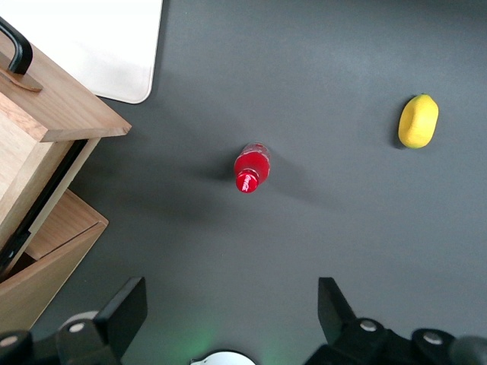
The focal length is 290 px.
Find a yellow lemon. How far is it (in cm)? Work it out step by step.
Location: (419, 122)
Edges: (412, 148), (424, 94)
Size in the image = √((424 − 412)² + (148 − 94)²) = 55 px
True size ≈ 8.7 cm
Distance = focal length × true size ÷ size in the image = 290 × 8.7 ÷ 55 = 45.9 cm
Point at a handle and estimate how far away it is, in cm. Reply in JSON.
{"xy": [18, 49], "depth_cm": 26.7}
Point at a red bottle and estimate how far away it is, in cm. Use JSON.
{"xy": [250, 169], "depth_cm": 38.2}
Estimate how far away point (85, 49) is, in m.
0.519
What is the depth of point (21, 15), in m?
0.515
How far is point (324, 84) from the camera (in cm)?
49.8
